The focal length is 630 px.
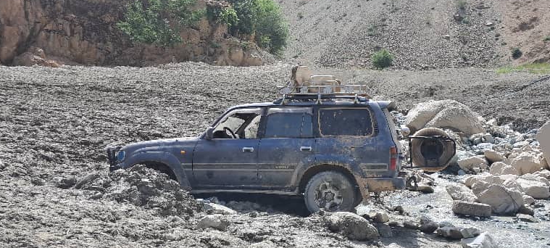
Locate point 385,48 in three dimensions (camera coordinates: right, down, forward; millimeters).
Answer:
(10864, -7470, 61574)

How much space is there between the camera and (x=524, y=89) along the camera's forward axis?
24.6m

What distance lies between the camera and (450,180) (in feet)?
44.6

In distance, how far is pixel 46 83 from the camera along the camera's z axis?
19549 mm

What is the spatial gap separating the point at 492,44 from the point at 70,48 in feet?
128

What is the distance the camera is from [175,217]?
7.60 metres

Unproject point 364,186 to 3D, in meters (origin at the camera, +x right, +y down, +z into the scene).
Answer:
(1.21, 0.84, 8.41)

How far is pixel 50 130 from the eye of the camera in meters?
13.5

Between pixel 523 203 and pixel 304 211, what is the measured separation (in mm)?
4015

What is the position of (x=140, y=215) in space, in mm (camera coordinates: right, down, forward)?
(-1616, 1102, 7620)

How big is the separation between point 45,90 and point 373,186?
13.0m

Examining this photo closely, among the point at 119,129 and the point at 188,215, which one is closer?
the point at 188,215

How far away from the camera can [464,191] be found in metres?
11.3

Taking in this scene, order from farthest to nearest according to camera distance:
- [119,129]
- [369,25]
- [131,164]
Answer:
[369,25] → [119,129] → [131,164]

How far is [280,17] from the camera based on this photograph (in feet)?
174

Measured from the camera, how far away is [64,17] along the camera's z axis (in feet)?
126

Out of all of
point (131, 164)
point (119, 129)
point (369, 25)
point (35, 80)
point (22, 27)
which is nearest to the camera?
point (131, 164)

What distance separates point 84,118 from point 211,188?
23.2 feet

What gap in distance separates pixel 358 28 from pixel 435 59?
11751 millimetres

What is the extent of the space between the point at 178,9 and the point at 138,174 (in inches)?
1262

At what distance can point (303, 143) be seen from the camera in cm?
873

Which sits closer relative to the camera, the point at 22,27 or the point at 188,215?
the point at 188,215

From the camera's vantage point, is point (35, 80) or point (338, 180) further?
point (35, 80)
